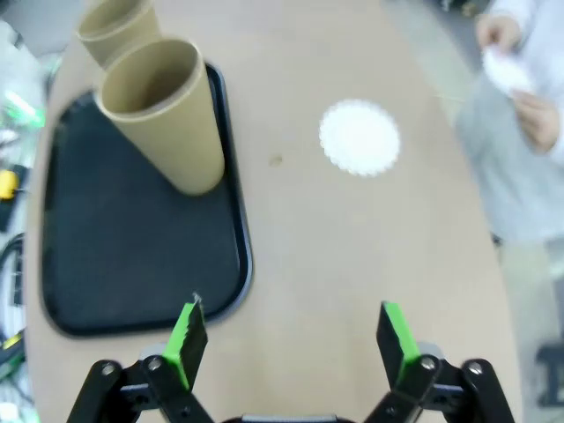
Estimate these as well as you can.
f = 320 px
Q: Tell me the distance between the point at (76, 325) and the point at (175, 403). (in centimetres)
A: around 30.6 centimeters
Q: The point at (175, 403) or the point at (428, 261), farther from camera?
A: the point at (428, 261)
Q: depth check: the point at (76, 325) beyond the point at (341, 105)? (Y/N)
A: N
Q: If I'm looking through this camera, how far away is the point at (87, 344)? (in centimetres)
A: around 29.1 centimeters
Q: the depth at the point at (252, 249)? (in centimetres)
A: around 32.8 centimeters
Q: Estimate the real-world distance between the point at (532, 137) and the point at (341, 105). (in centimetres)
A: around 26.2 centimeters
Q: Taking depth into account, what's the distance between the point at (428, 261) and the point at (252, 249)? (in centimetres)
A: around 19.2 centimeters
